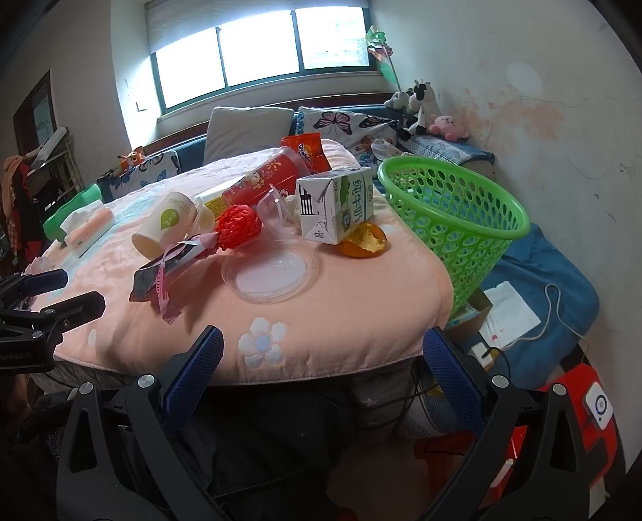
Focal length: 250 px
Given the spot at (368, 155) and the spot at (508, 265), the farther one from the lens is the spot at (368, 155).
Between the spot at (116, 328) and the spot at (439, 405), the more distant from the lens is the spot at (439, 405).
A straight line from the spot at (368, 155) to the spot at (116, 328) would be 127.4 centimeters long.
